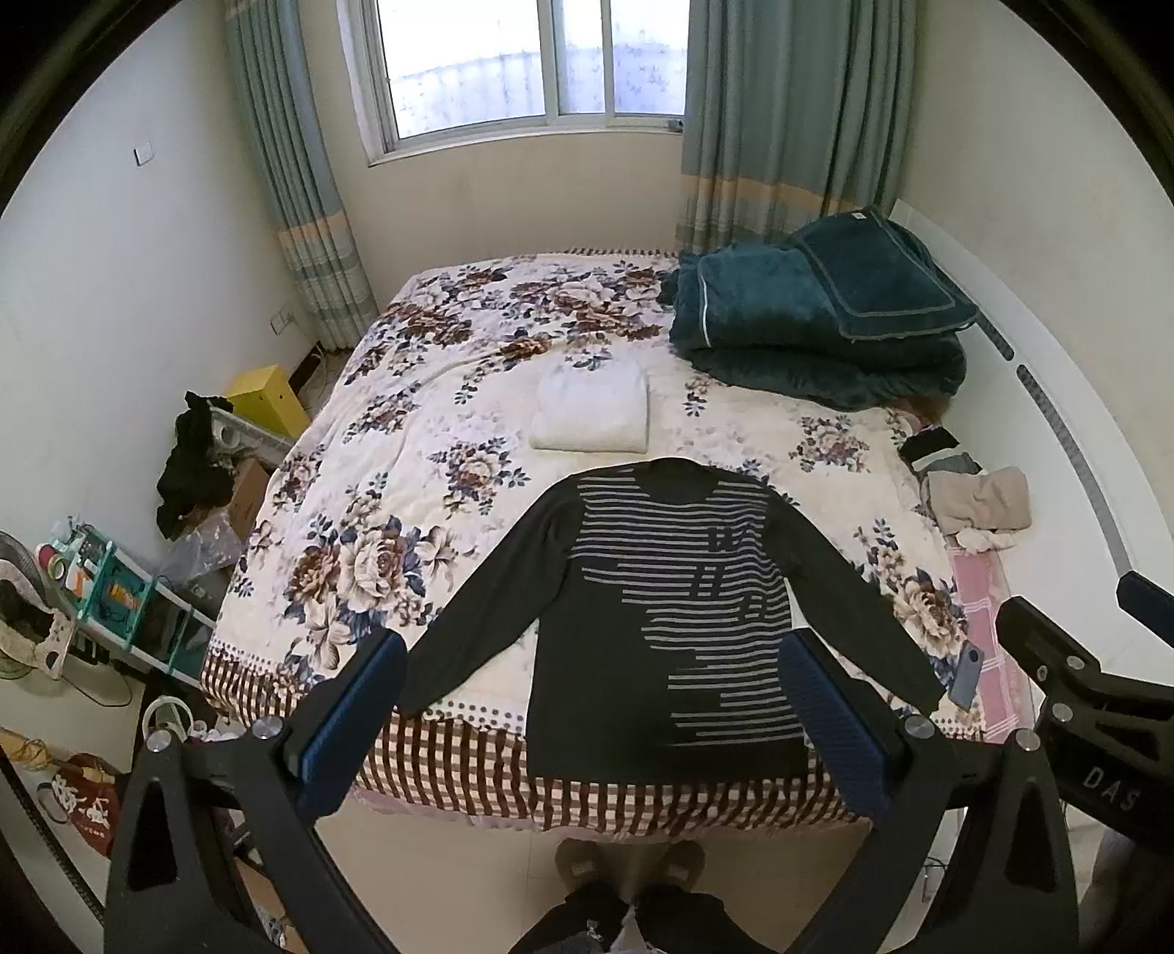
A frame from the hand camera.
### If the phone swapped spots with whatever lies at the centre of the frame, would the phone head left or right?
1) right 2) left
2

### Is the strip of image to the left of the phone narrower than the strip to its right?
1) yes 2) no
2

### To slide the yellow box at [268, 396] away from the centre of the photo, which side of it should you push on, left or right?
1) left 2) right
2

